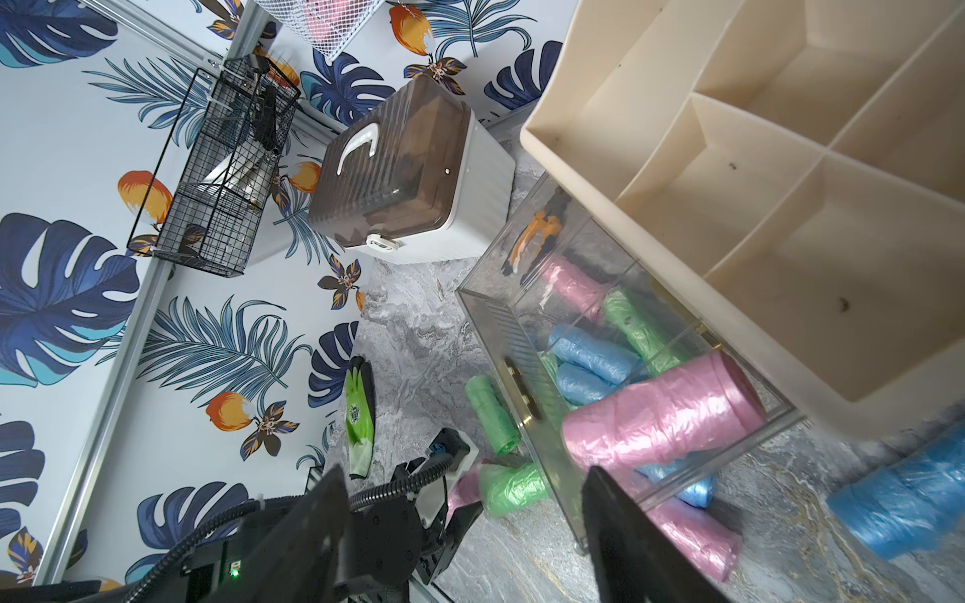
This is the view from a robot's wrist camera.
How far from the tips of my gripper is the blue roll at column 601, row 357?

31.0 centimeters

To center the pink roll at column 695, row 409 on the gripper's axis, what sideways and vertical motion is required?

11.0 centimeters right; 3.2 centimeters down

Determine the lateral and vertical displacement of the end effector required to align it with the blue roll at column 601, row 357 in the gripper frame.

14.3 centimeters right; 13.3 centimeters down

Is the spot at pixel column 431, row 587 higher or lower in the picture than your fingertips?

lower

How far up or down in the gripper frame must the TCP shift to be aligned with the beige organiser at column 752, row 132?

8.2 centimeters up

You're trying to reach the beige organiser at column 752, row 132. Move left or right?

right

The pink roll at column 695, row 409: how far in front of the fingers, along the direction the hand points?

6.3 centimeters

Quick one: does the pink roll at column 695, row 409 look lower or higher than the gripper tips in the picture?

higher

